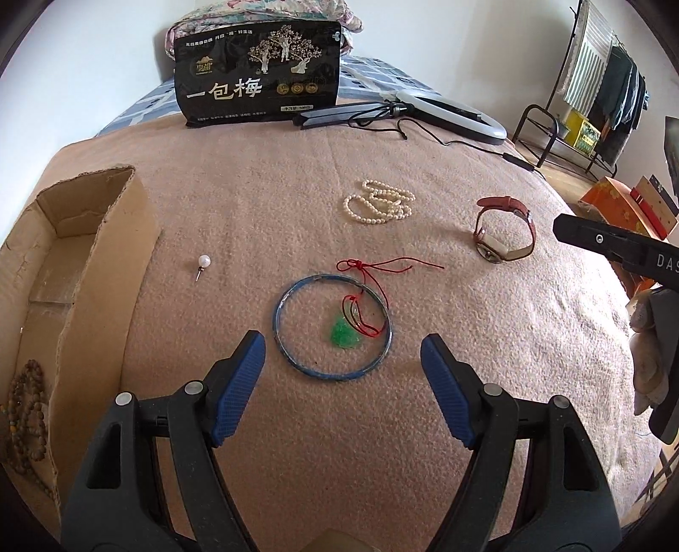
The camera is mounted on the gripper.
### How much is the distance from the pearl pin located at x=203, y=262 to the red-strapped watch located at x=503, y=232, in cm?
Around 27 centimetres, point to point.

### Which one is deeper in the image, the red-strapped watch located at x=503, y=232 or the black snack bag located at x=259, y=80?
The black snack bag is the more distant one.

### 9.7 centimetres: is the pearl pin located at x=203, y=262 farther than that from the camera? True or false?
True.

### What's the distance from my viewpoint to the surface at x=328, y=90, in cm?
The depth is 31 centimetres.

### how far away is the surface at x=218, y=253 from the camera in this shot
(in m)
I'd say 0.18 metres.

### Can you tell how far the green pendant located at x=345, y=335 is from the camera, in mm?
150 millimetres, roughly.

